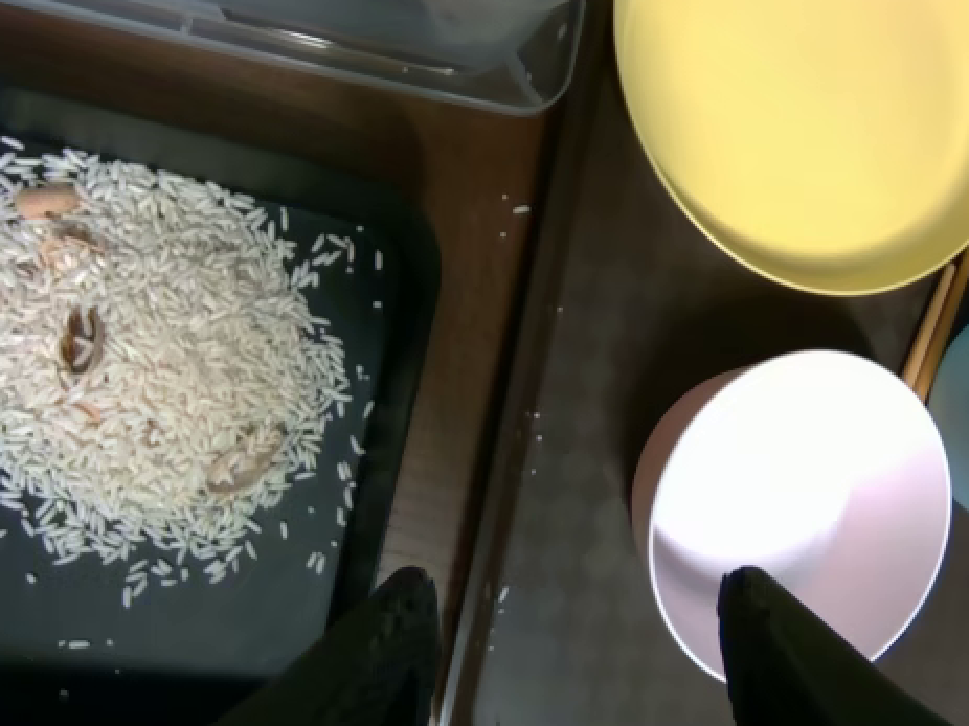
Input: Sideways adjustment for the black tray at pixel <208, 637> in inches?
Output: 4.7 in left
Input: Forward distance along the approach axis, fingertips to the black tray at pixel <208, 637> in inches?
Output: about 3.5 in
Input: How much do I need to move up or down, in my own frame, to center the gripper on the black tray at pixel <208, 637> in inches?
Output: 4.2 in down
